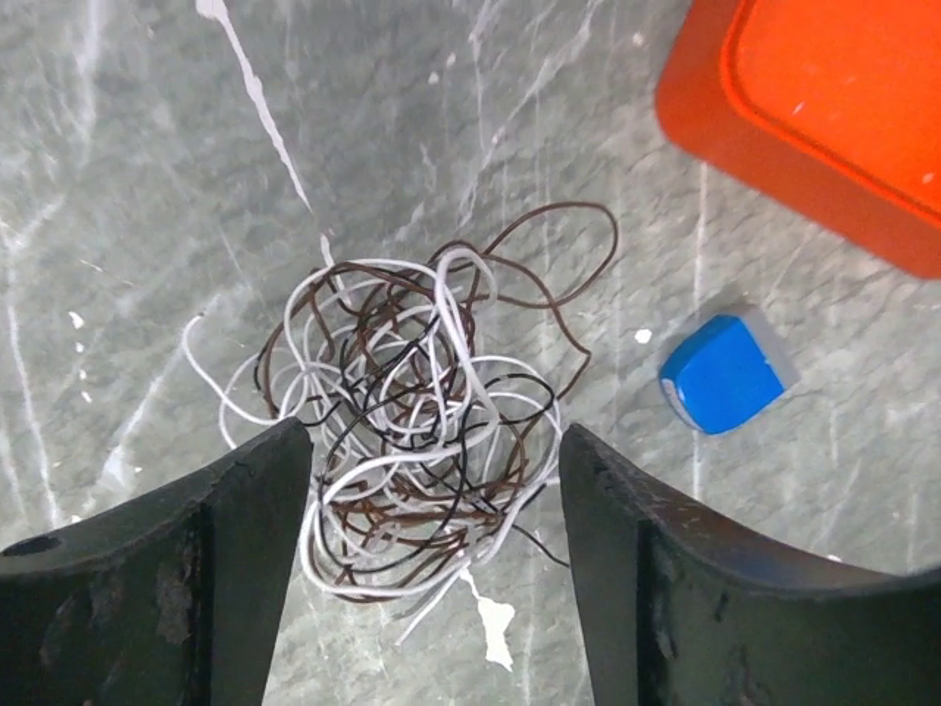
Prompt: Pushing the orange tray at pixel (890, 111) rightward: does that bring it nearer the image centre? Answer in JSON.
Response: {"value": "no"}

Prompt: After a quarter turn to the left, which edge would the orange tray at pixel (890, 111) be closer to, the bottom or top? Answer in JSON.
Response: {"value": "top"}

